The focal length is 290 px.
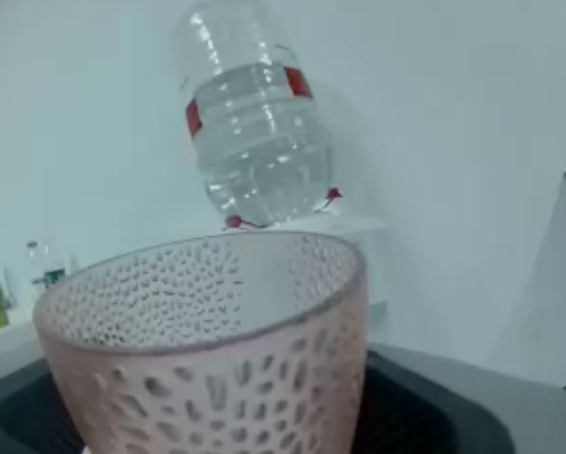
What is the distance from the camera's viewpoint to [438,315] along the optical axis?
1.874 ft

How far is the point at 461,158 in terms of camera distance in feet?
1.76

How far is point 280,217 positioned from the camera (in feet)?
1.64

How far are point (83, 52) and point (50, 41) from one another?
0.14 metres

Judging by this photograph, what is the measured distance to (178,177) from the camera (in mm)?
573

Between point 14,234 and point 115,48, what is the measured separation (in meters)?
0.60

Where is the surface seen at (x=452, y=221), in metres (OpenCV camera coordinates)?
(0.330, -0.006, 0.550)

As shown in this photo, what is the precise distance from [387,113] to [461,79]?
0.591 ft

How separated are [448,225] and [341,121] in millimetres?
286

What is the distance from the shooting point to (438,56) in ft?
1.68

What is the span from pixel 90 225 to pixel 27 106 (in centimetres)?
40.3

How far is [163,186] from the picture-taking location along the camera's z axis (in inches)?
22.77

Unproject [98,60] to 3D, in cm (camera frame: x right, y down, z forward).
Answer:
(-43.1, -40.3, 53.0)

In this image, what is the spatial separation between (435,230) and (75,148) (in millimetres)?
816

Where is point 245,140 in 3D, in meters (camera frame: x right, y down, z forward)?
(-0.059, -0.143, 0.463)

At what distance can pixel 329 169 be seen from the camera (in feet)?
1.69

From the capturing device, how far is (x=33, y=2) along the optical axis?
1.625 feet

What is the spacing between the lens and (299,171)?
0.48 meters
